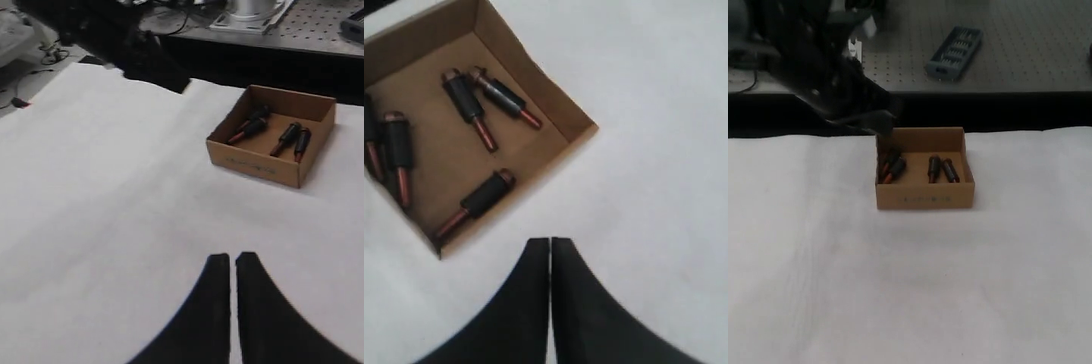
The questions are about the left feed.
The breadth of the box seen at (x=254, y=162) is about 16.0 centimeters.
The distance between the camera and the box seen at (x=254, y=162) comes out to 52.8 centimeters.
